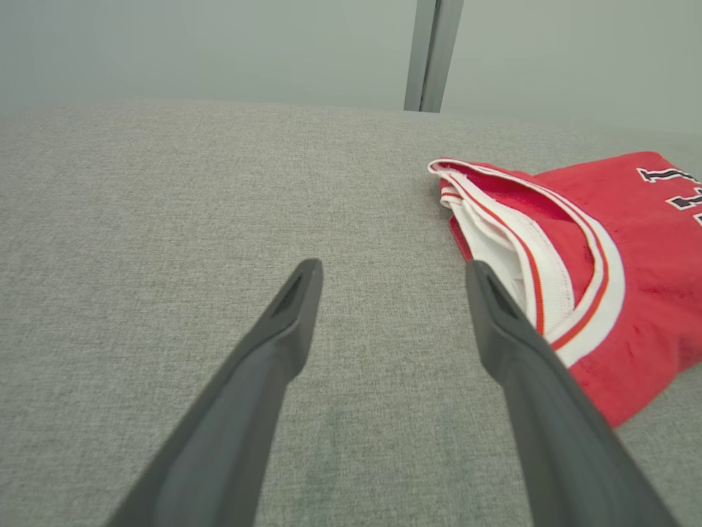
**Question:** Give me the direct distance from the garment @ (646, 271) to pixel (528, 287). Answer in mm.
**Answer:** 69

**Question:** Length of the straight line joining pixel (26, 350) and pixel (532, 57), in mm?
**Answer:** 787

**Question:** Determine whether pixel (532, 57) or pixel (26, 350) is closer to the camera.
**Answer:** pixel (26, 350)

**Question:** Please report the distance between the lens and pixel (347, 197). Answer in mm.
**Answer:** 249

**Question:** Measure how much further back pixel (141, 148) is relative to pixel (117, 354). Answer in mm.
**Answer:** 123

**Question:** Check: the garment @ (646, 271) nearer than 86 millimetres to camera?
**Answer:** No

